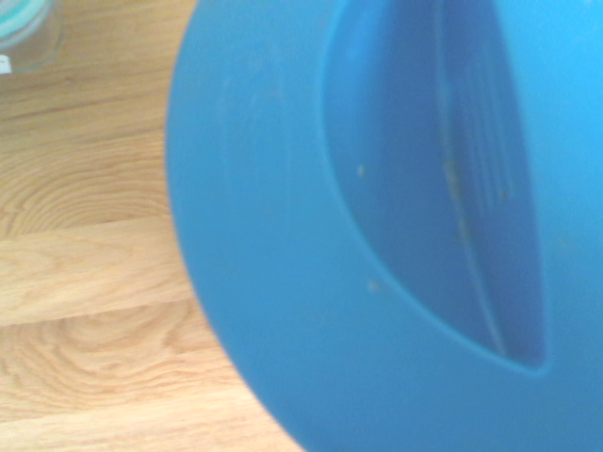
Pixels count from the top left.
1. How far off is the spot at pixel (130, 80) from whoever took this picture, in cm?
35.7 centimetres
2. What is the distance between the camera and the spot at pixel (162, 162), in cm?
34.6 centimetres
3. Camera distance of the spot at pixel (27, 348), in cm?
32.0 centimetres
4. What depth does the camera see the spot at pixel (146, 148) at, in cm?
34.7 centimetres
